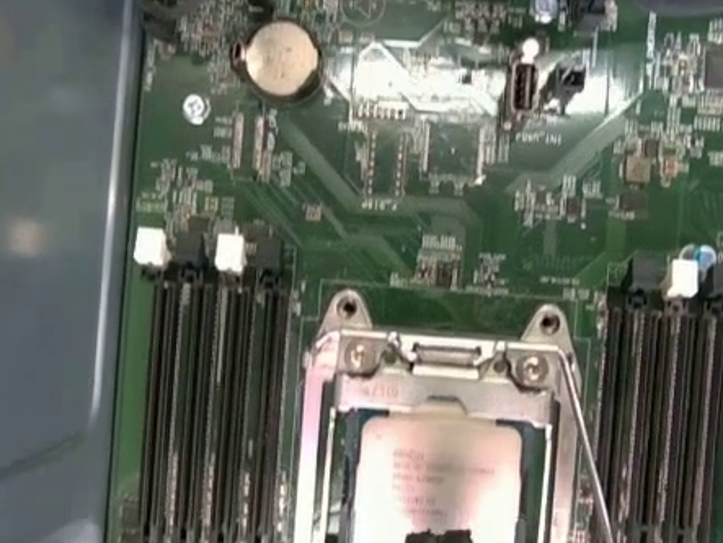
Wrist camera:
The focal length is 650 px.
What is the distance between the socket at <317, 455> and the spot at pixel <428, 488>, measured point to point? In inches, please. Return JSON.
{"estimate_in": 1.2}
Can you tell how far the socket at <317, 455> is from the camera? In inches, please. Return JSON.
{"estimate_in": 7.0}
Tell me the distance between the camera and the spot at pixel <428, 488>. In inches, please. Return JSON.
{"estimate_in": 6.6}
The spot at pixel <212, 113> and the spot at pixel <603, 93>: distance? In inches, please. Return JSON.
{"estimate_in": 4.3}
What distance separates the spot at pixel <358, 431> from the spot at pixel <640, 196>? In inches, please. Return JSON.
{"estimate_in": 4.0}
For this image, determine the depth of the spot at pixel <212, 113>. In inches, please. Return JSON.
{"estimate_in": 7.3}
